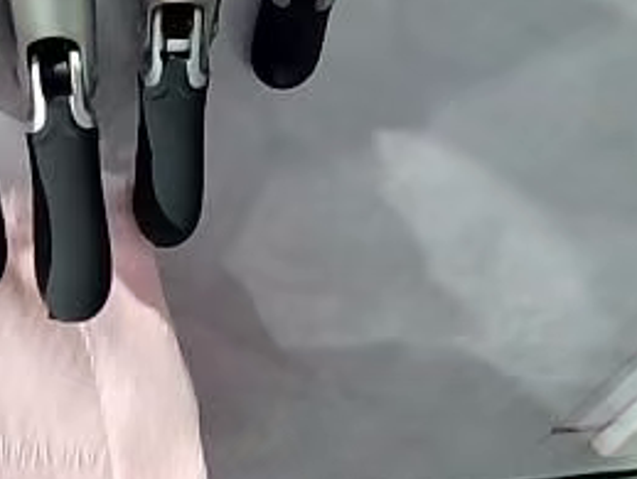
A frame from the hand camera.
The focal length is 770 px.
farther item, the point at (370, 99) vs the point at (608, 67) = point at (608, 67)
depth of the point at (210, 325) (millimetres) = 239
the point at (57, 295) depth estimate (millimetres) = 141
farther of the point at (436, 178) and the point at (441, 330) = point at (441, 330)
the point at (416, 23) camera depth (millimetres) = 200
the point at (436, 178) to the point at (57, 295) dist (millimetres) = 135
